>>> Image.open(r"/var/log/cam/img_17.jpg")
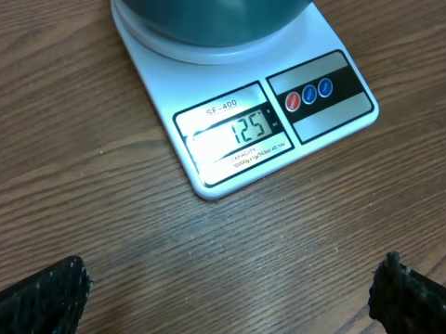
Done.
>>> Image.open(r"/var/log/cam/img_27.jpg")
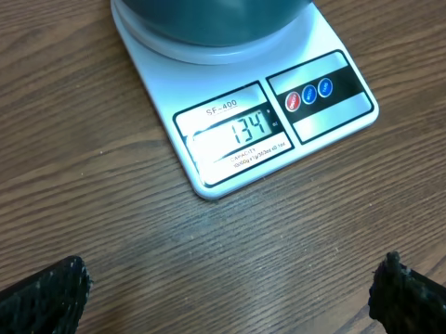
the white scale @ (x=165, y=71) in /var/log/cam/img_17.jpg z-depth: 21.4 cm
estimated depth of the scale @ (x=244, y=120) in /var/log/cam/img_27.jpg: 20.8 cm
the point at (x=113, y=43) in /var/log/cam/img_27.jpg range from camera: 24.6 cm
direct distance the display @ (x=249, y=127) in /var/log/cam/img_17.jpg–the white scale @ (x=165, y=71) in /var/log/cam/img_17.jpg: 7.1 cm
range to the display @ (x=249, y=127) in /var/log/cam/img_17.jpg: 20.8 cm
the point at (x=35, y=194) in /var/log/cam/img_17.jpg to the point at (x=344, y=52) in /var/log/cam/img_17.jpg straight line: 24.4 cm
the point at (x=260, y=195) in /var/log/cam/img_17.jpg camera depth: 21.1 cm
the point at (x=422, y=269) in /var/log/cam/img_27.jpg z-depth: 20.0 cm
